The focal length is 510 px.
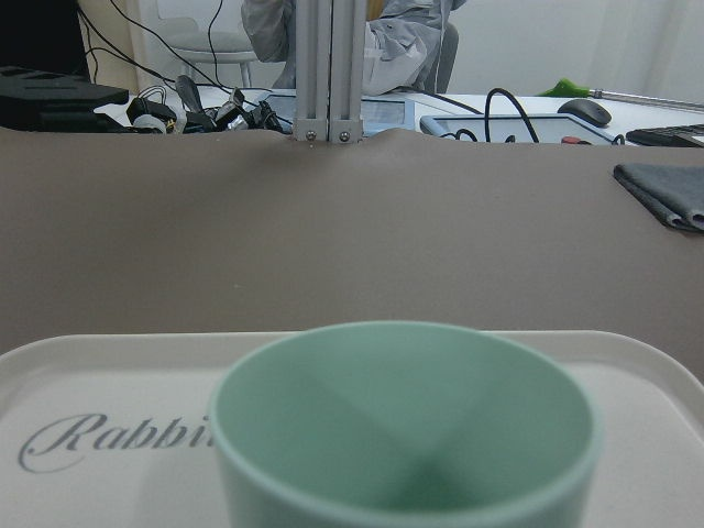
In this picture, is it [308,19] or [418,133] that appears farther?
[418,133]

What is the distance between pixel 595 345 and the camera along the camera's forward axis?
25.2 cm

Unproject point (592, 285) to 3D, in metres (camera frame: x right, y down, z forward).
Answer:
(0.147, 0.011, 0.313)

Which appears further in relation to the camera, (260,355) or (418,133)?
(418,133)

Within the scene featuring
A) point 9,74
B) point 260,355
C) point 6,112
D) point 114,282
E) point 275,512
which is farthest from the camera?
point 9,74

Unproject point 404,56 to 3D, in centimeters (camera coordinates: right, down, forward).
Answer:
(11.6, -47.3, 115.1)

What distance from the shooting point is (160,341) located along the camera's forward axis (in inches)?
9.22

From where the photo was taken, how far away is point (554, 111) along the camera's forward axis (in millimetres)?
1094

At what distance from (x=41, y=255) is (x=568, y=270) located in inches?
12.87

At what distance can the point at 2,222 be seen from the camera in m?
0.343

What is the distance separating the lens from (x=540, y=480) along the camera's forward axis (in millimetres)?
163

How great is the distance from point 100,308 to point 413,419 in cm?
18.1

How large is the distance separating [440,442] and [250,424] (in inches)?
2.55

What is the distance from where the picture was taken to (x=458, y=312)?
0.282m

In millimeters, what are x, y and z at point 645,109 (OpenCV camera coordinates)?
(678, -366, 1182)

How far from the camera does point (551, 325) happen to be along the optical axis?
0.277 metres

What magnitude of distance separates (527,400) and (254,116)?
692 millimetres

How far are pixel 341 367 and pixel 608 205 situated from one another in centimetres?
33.6

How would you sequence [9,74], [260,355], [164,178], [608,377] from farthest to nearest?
1. [9,74]
2. [164,178]
3. [608,377]
4. [260,355]

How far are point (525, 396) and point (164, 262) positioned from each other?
0.739 ft

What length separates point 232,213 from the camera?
37.2cm

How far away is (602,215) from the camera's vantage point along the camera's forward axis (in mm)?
404

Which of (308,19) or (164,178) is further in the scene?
(308,19)
